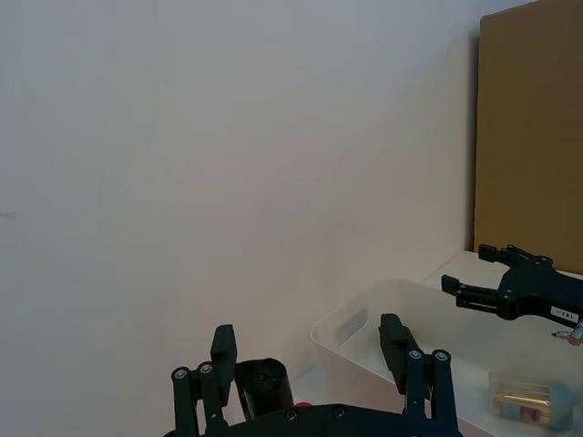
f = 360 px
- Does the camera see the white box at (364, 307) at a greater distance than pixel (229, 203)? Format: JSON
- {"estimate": true}
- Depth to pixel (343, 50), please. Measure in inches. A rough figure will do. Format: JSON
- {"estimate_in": 21}
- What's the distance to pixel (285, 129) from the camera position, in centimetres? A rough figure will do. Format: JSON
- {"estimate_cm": 48}
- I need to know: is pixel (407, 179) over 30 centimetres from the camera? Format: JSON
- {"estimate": true}
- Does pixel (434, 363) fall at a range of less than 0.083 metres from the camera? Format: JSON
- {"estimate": false}
